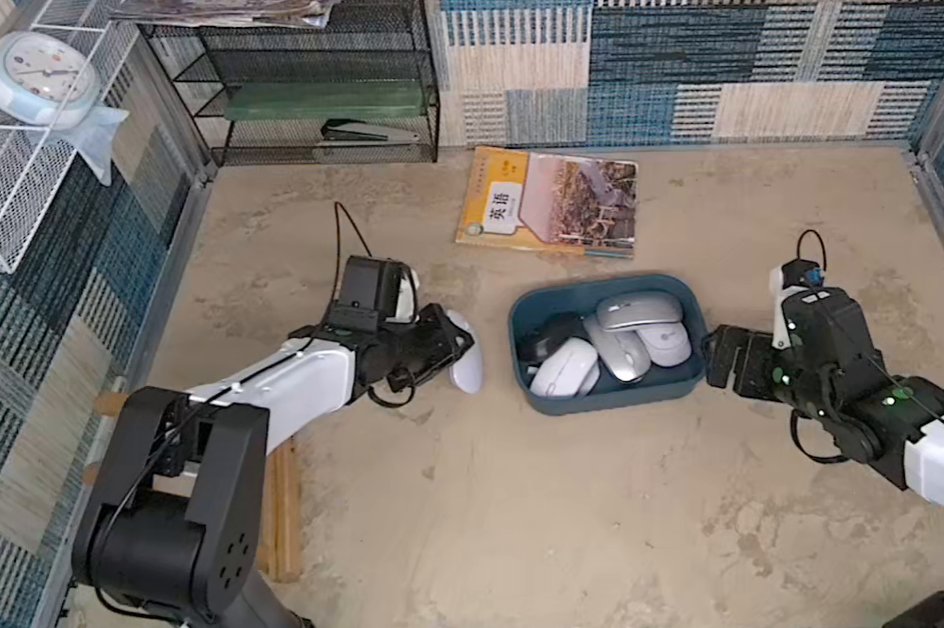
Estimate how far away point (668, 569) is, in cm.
83.1
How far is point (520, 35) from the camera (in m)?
1.098
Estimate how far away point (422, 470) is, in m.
0.903
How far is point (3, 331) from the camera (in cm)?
81.0
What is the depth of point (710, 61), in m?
1.145
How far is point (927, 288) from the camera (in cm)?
106.4
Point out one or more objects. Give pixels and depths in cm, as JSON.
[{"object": "black stapler", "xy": [335, 130], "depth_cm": 111.2}, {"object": "black mesh desk shelf", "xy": [323, 54], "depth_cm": 112.9}, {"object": "yellow English textbook", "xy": [569, 204], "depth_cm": 114.5}, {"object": "silver grey computer mouse", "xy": [627, 312], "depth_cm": 99.2}, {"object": "white round clock", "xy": [30, 78], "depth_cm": 76.1}]
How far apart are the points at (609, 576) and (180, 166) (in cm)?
89.5
